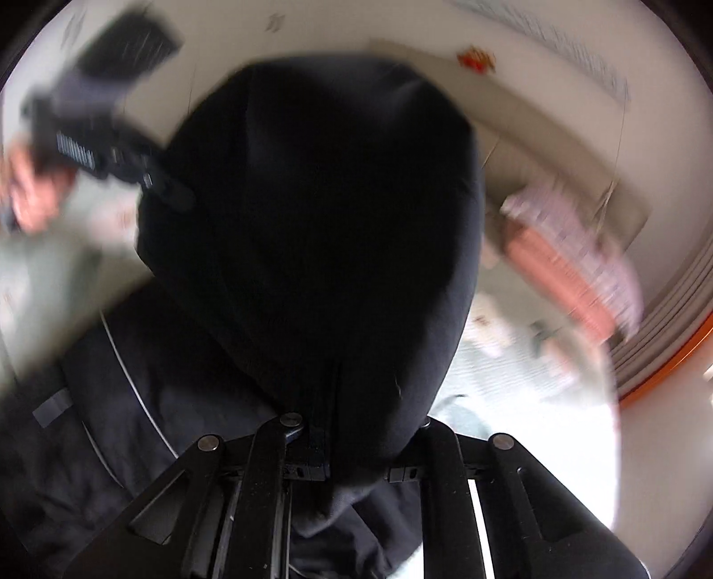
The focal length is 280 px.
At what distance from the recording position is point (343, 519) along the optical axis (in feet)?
0.664

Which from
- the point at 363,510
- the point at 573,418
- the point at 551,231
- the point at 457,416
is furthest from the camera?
the point at 551,231

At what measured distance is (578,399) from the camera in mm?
502

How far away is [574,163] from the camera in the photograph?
0.946 m

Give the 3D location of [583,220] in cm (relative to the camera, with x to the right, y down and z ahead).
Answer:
(93.0, -29.3, 81.3)

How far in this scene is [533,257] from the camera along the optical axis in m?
0.828

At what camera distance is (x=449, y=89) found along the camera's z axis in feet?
3.570

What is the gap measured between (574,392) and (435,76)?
1509mm

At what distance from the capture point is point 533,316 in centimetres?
67.0

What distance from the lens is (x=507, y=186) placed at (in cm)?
116.5

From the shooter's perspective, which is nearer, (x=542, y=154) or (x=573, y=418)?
(x=573, y=418)

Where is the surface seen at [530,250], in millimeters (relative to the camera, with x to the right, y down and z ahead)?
(615, -143, 827)

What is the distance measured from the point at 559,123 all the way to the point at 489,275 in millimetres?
1025

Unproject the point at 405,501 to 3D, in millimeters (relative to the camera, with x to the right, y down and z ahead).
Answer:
(52, 224, 223)

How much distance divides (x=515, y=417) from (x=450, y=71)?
4.948 feet

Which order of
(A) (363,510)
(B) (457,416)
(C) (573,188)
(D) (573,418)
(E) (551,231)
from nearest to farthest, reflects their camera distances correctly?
(A) (363,510) → (B) (457,416) → (D) (573,418) → (E) (551,231) → (C) (573,188)

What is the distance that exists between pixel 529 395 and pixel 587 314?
2.079ft

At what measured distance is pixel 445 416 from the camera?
36.1 centimetres

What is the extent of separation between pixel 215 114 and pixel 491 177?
1.392 m

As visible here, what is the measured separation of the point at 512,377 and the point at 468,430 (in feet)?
0.618

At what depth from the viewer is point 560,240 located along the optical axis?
75.4 cm

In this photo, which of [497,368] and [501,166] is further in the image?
[501,166]

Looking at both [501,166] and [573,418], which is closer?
[573,418]
